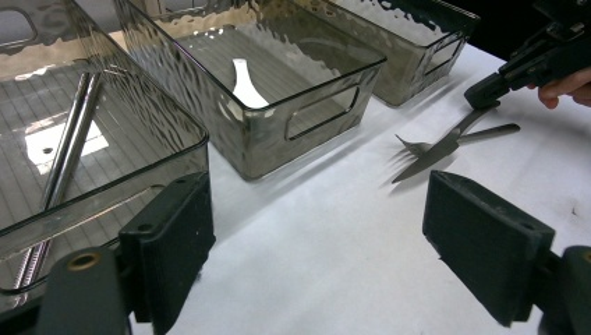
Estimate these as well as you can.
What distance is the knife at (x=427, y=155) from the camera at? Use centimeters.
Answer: Roughly 29.4 cm.
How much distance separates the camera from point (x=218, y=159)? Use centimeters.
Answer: That's 26.8 cm.
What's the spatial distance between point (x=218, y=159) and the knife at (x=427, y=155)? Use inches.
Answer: Straight line: 7.8 in.
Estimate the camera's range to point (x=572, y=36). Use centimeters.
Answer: Point (x=572, y=36) sits about 29.0 cm away.
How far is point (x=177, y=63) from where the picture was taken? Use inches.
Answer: The depth is 10.1 in.
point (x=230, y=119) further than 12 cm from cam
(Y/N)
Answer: Y
